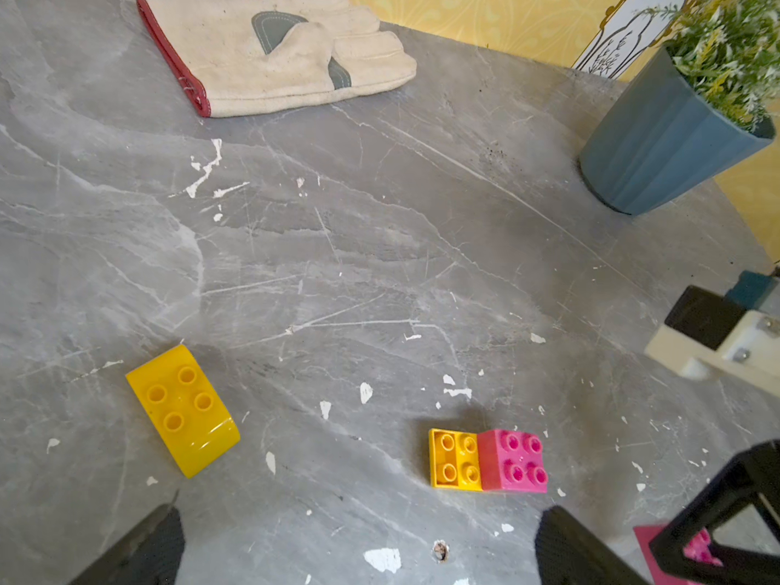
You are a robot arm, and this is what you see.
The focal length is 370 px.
In order to be centred horizontally, the pink brick at (x=510, y=450) would have to be shifted to the left.
To line up with the gripper, the yellow oblong studded plastic brick at (x=170, y=384) should be shifted sideways, as seen in the image, to the right.
